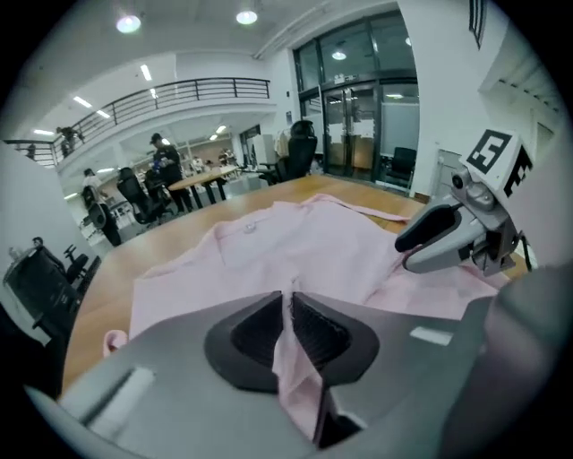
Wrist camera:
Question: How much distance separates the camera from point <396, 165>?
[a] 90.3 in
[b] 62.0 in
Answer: a

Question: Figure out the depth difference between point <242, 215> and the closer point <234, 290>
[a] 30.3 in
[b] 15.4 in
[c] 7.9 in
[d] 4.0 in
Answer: c

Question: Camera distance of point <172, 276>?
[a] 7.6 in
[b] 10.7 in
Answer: a

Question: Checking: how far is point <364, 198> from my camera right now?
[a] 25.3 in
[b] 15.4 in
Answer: b

